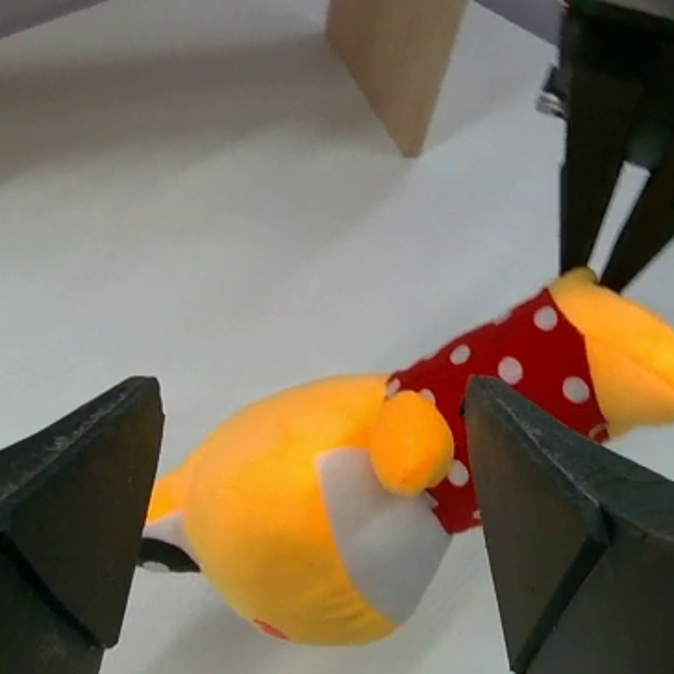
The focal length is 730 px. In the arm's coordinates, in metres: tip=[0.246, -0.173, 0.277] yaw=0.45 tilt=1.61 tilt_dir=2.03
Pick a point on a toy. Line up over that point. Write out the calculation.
Toy: at (321, 508)
Going straight down, the gripper lands at: (282, 566)
Gap right in the image ≈ 0.011 m
Gap up in the image ≈ 0.013 m
Image right, in the arm's axes = (cos(yaw), sin(yaw)) = (cos(0.45), sin(0.45)) = (0.900, 0.435)
Image up, in the arm's axes = (-sin(yaw), cos(yaw)) = (-0.435, 0.900)
Move = gap right × image right + gap up × image up = 0.011 × (0.900, 0.435) + 0.013 × (-0.435, 0.900) = (0.004, 0.016) m
Target = tip + move = (0.246, -0.173) + (0.004, 0.016) = (0.250, -0.157) m
Distance to move = √(0.004² + 0.016²) = 0.016 m
Lined up before moving (within 0.02 m)? 0.016 < 0.02, so yes
